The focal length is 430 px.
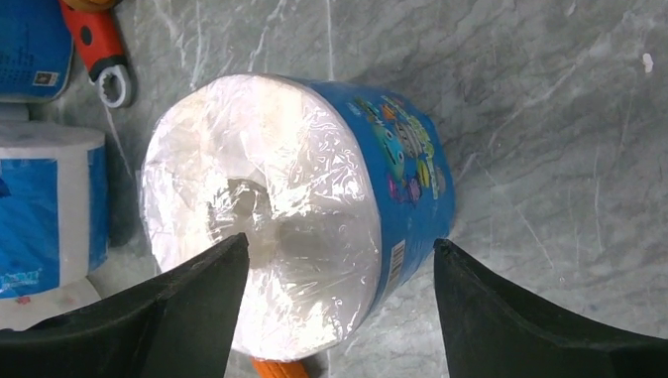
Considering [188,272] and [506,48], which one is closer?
[188,272]

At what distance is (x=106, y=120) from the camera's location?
348mm

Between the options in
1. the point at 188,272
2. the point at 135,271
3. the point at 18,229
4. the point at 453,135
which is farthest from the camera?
the point at 135,271

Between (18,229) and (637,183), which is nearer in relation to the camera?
(637,183)

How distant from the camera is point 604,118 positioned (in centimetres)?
18.8

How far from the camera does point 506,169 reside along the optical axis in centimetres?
21.2

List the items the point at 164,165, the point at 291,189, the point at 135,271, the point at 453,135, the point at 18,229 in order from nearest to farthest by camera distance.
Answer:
the point at 291,189 < the point at 164,165 < the point at 453,135 < the point at 18,229 < the point at 135,271

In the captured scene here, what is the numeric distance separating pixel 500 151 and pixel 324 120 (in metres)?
0.11

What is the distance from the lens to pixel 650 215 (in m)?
0.18

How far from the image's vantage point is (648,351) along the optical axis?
40 millimetres

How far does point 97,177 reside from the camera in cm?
31.8

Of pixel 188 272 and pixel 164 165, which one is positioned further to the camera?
pixel 164 165

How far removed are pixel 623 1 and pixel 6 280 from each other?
379 mm

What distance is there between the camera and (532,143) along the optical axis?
20.4 centimetres

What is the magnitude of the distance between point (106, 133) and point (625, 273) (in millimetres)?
365

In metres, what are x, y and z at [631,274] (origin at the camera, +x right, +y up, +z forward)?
(0.139, -0.040, 0.192)

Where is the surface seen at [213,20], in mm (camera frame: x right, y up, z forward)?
(-78, 109, 282)

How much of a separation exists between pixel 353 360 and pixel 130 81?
0.829 feet

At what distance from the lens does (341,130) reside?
0.14 metres

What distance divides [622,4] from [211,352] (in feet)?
0.69

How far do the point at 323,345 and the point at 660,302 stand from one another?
0.519 ft

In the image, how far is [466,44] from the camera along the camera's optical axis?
8.31 inches

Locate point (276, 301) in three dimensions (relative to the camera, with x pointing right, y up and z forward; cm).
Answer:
(-2.1, -4.1, 15.9)
